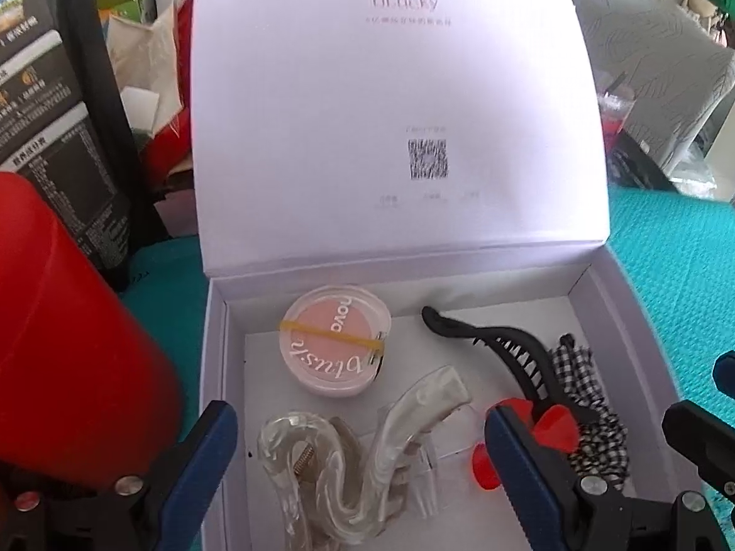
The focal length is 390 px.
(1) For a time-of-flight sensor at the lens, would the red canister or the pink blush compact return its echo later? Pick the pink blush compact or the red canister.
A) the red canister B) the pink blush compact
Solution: B
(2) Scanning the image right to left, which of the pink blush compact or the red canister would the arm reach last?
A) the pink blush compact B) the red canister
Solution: B
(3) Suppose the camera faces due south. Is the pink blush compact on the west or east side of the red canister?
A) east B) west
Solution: B
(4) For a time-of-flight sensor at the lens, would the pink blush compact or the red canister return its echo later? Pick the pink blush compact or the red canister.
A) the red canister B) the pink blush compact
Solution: B
